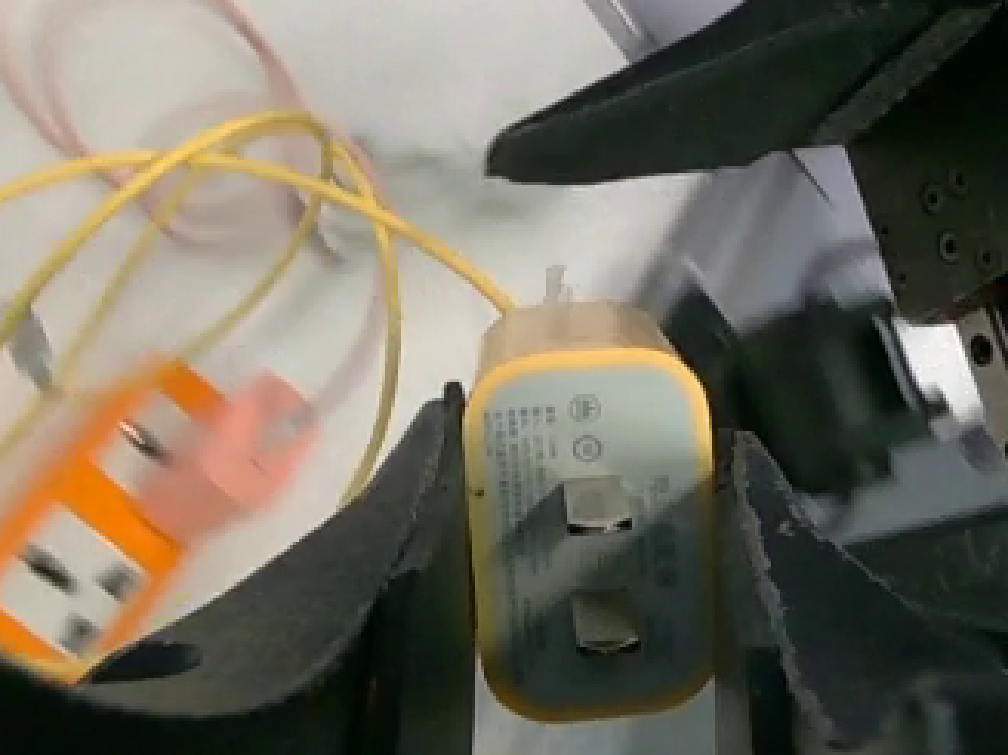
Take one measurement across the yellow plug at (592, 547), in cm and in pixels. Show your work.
Actual span ≈ 4.7 cm
Opposite edges: (584, 302), (599, 718)
Apparent span = √((599 − 584)² + (718 − 302)²) = 416 px
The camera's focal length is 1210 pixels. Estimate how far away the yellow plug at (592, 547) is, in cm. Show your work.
Depth = focal length × actual span / apparent span = 1210 × 4.7 / 416 = 13.7 cm
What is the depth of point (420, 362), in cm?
52.1
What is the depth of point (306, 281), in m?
0.488
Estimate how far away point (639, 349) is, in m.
0.130
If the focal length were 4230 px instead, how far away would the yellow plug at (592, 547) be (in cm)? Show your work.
Depth = focal length × actual span / apparent span = 4230 × 4.7 / 416 = 47.8 cm
